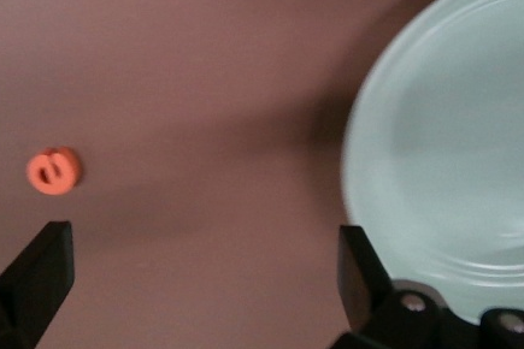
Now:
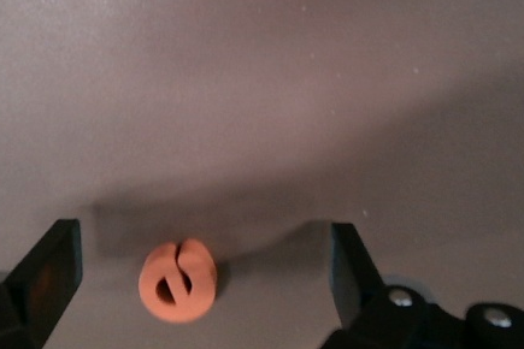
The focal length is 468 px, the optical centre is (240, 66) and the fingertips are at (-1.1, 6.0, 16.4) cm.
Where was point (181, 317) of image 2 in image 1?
[54, 191]
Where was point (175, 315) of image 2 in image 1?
[50, 190]
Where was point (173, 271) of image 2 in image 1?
[48, 164]
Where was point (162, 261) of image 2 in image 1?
[42, 157]
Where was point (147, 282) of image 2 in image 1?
[33, 168]
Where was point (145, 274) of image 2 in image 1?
[31, 164]
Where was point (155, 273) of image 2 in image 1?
[38, 164]
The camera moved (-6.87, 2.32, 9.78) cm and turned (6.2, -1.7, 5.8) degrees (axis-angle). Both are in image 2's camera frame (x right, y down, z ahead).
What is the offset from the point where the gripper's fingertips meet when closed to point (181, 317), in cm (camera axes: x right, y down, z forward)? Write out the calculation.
In image 1: (54, 191)
Lens distortion: small
Without the rotation = (54, 191) rotated by (-6.2, 1.7, -5.8) degrees = (80, 264)
Parallax in x = 80 - 181 = -101 px
Pixels from centre = 80 - 240 = -160 px
Depth = (focal length * move right - pixels from centre * move ahead) / parallax = (468 * (-6.87) - (-160) * 9.78) / (-101) = (-3215.16 - (-1564.8)) / (-101) = -1650.36 / (-101) = 16.3 cm
Right of the camera = (x - centre x) * depth / focal length = (181 - 240) * 16.3 / 468 = -2.1 cm
Down from the camera = (y - centre y) * depth / focal length = (317 - 66) * 16.3 / 468 = 8.7 cm
From the fingertips = (right, down, depth) - fingertips = (-2.1, 8.7, 16.3) - (-1.1, 6.0, 16.4) = (-1.0, 2.7, -0.1) cm
Between the fingers? no
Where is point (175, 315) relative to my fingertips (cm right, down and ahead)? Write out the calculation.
In image 1: (50, 190)
Lens distortion: small
Without the rotation = (50, 190) rotated by (-6.2, 1.7, -5.8) degrees = (76, 263)
Parallax in x = 76 - 175 = -99 px
Pixels from centre = 76 - 240 = -164 px
Depth = (focal length * move right - pixels from centre * move ahead) / parallax = (468 * (-6.87) - (-164) * 9.78) / (-99) = (-3215.16 - (-1603.92)) / (-99) = -1611.24 / (-99) = 16.3 cm
Right of the camera = (x - centre x) * depth / focal length = (175 - 240) * 16.3 / 468 = -2.3 cm
Down from the camera = (y - centre y) * depth / focal length = (315 - 66) * 16.3 / 468 = 8.7 cm
From the fingertips = (right, down, depth) - fingertips = (-2.3, 8.7, 16.3) - (-1.1, 6.0, 16.4) = (-1.2, 2.7, -0.1) cm
Between the fingers? no
